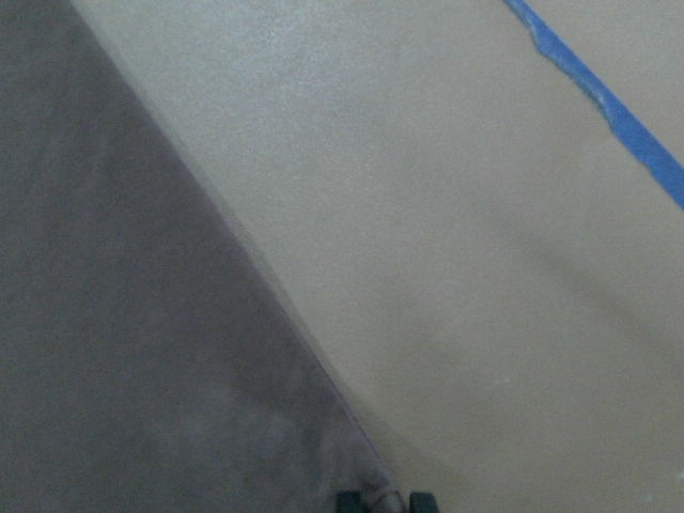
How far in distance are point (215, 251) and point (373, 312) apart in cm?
6.2

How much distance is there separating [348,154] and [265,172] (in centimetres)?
3.2

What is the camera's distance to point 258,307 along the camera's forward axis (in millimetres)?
176

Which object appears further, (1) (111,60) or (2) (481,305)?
(1) (111,60)

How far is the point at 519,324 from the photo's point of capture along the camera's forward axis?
167 mm

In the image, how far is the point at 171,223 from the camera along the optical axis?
18.6cm

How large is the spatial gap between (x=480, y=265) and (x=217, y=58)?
13.2 cm

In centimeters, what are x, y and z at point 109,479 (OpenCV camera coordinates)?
(-8.0, 7.7, 16.8)

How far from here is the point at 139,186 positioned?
19.1 centimetres

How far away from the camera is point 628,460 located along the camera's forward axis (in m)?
0.15

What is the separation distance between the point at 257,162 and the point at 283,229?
2.9cm

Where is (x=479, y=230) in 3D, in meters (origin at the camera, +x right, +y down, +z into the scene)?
(0.048, -0.009, 0.175)

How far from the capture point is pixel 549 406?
0.16m

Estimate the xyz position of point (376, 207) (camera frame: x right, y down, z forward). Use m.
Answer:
(0.012, -0.017, 0.180)

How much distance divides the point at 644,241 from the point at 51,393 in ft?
0.70

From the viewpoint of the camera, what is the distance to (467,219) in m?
0.18

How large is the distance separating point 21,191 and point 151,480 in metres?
0.12

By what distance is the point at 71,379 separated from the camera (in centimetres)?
17.7

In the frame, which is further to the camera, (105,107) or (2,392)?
(105,107)

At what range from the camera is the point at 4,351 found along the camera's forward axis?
0.18m
